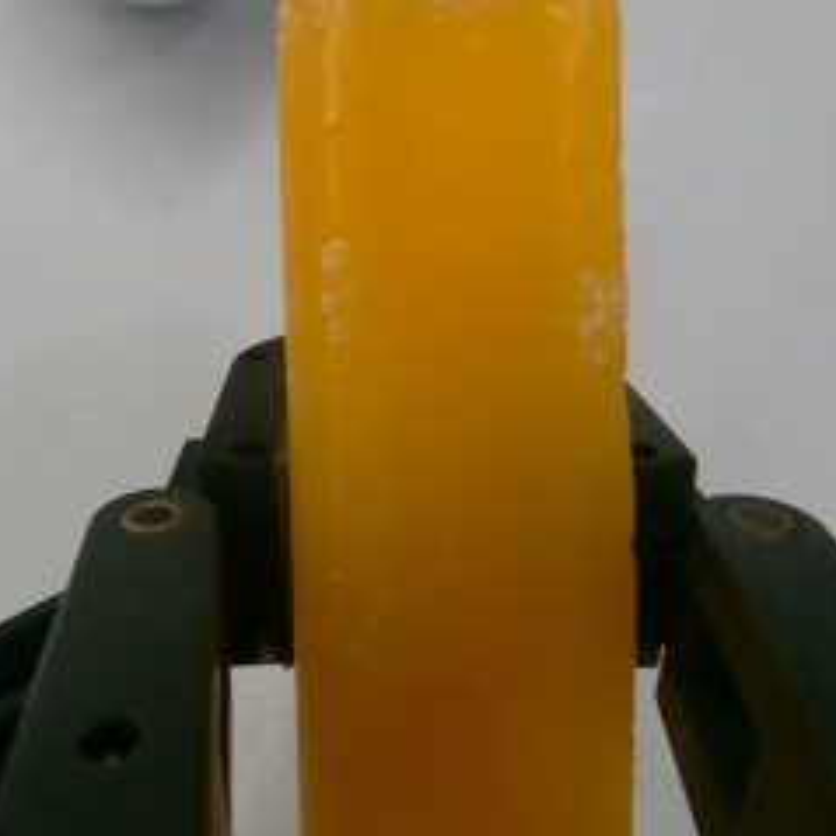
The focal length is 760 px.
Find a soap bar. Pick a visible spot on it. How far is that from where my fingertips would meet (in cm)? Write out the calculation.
Where the fingertips would meet: at (397, 387), depth: about 10.8 cm
Soap bar: at (463, 571), depth: about 7.3 cm
Forward = object depth - fingertip depth = 7.3 - 10.8 = -3.5 cm
Right of the fingertips: about 0.5 cm
Down from the fingertips: about 1.9 cm
Total distance = sqrt(forward^2 + right^2 + down^2) = sqrt((-3.5)^2 + 0.5^2 + 1.9^2) = 4.0 cm
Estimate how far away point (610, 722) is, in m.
0.074
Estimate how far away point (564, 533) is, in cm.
7.3
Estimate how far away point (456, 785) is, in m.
0.074
